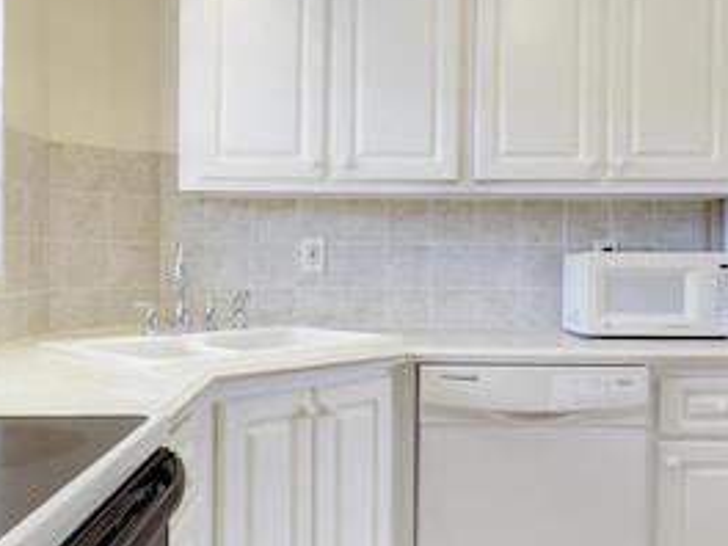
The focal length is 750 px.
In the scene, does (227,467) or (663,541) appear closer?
(227,467)

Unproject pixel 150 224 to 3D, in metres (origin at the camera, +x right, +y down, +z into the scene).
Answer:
(-0.76, -0.17, 2.62)

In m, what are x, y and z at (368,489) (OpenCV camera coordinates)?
(0.01, 0.57, 1.96)

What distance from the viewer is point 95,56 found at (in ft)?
8.21

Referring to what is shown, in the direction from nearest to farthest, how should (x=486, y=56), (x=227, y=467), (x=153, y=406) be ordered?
(x=153, y=406) → (x=227, y=467) → (x=486, y=56)

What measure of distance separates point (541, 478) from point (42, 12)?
2.05 meters

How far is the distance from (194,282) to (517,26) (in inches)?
53.7

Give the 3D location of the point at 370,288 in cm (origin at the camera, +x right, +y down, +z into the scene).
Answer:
(2, 6, 265)

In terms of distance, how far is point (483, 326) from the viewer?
2.66 meters

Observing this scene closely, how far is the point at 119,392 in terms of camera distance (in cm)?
131

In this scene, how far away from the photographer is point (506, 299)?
105 inches

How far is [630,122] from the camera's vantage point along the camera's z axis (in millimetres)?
2374

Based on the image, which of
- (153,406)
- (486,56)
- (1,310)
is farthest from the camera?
(486,56)

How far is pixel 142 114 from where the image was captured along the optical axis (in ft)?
8.51

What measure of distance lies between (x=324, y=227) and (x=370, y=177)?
14.5 inches

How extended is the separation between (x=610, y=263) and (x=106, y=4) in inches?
73.4

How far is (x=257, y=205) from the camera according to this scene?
263 cm

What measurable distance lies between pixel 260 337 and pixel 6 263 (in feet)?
2.53

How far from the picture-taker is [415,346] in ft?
6.99

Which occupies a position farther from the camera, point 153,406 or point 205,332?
point 205,332

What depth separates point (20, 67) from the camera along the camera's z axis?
2139 mm

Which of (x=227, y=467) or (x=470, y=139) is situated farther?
(x=470, y=139)

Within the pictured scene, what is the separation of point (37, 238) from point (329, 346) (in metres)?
1.01
